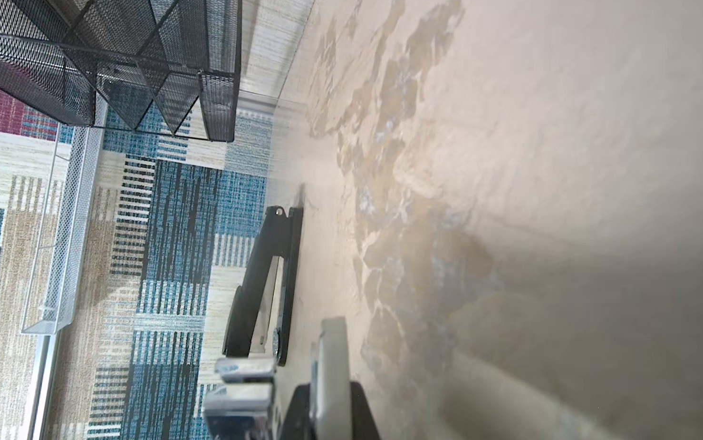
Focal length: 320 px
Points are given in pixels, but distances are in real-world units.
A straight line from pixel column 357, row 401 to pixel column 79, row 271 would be 0.757 metres long.
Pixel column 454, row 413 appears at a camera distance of 0.097 metres.
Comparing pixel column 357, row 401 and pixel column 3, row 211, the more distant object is pixel column 3, row 211.
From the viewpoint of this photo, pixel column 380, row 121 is 0.166 metres away.
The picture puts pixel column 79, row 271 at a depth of 0.601 metres.
